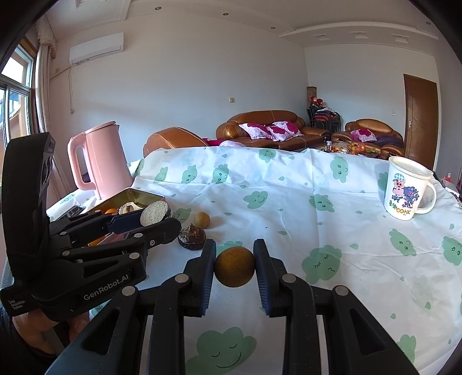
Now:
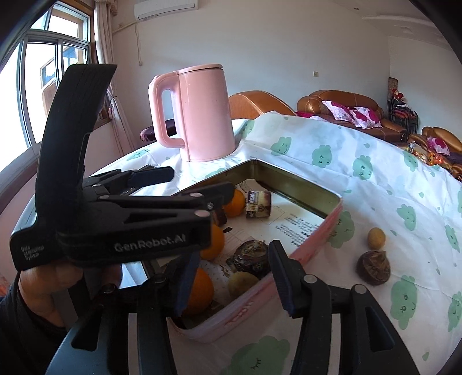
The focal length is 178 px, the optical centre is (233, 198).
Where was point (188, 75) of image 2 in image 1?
[92, 134]
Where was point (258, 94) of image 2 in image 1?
[172, 131]
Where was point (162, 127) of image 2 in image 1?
[78, 176]
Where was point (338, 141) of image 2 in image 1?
[203, 159]
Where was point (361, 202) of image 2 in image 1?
[204, 199]
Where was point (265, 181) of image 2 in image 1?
[139, 202]
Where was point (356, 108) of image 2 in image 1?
[274, 124]
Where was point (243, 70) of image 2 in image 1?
[162, 108]
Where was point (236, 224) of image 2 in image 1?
hidden
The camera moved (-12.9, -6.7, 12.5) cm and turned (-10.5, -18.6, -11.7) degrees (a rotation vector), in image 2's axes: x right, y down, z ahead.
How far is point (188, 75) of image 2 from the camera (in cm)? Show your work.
In image 1: (92, 134)
Lens distortion: too large to triangulate
Depth ≈ 28.0 cm
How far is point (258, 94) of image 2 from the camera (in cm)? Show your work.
In image 1: (172, 131)
Lens distortion: too large to triangulate
Depth ≈ 124.7 cm
